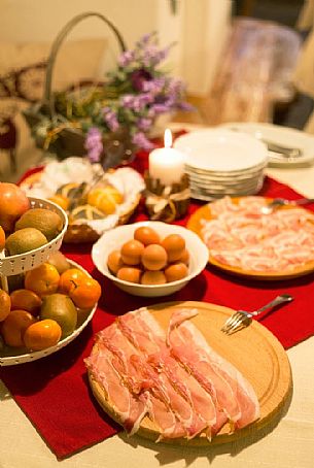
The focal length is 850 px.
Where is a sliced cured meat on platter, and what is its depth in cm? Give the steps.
Position in the image: (188, 375)
Edge pixels: (85, 363), (289, 388)
Span in the image = √((289 - 85)² + (388 - 363)²) = 206 px
Actual span ≈ 31.7 cm
Distance = focal length · actual span / span in the image = 850 · 31.7 / 206 = 130.8 cm
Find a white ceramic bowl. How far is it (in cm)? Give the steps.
Position in the image: (163, 231)
Edge pixels: (92, 254), (207, 259)
Span in the image = √((207 - 92)² + (259 - 254)²) = 115 px
Actual span ≈ 20.7 cm
Distance = focal length · actual span / span in the image = 850 · 20.7 / 115 = 153.0 cm
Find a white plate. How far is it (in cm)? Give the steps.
Position in the image: (221, 149)
Edge pixels: (174, 145), (267, 155)
Span in the image = √((267 - 174)² + (155 - 145)²) = 94 px
Actual span ≈ 20.2 cm
Distance = focal length · actual span / span in the image = 850 · 20.2 / 94 = 182.7 cm
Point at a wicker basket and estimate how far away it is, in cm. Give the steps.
Position in the image: (47, 103)
Edge pixels: (51, 152), (84, 12)
Span in the image = √((84 - 51)² + (152 - 12)²) = 144 px
Actual span ≈ 31.2 cm
Distance = focal length · actual span / span in the image = 850 · 31.2 / 144 = 184.2 cm
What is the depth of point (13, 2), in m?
2.259
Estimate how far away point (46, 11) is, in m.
2.333
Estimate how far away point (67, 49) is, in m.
2.234
